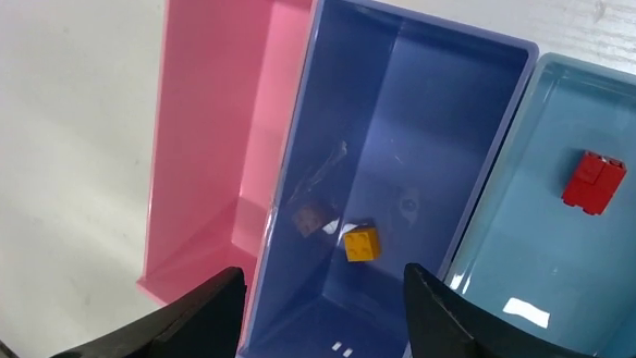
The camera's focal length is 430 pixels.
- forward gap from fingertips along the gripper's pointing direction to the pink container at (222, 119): 112 mm
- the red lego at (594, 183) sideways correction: 104 mm right
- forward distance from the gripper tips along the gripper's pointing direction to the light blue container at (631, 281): 14 mm
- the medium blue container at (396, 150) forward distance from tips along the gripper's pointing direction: 86 mm
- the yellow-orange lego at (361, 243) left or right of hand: Right
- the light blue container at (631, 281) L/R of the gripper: Right
